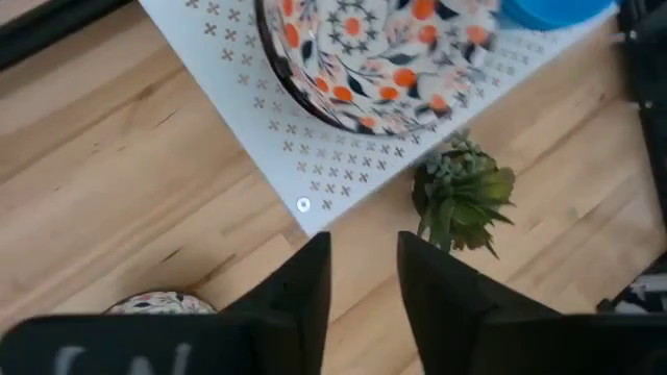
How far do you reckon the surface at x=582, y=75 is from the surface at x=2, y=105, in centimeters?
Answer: approx 65.9 centimeters
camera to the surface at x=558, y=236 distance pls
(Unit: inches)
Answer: Its depth is about 20.7 inches.
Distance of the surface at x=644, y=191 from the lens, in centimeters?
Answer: Approximately 57.5 centimeters.
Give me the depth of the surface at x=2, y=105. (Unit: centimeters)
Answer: I'd say 27.3 centimeters.
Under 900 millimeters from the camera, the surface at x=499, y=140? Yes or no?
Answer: Yes
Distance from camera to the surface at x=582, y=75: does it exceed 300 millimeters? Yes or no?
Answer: Yes
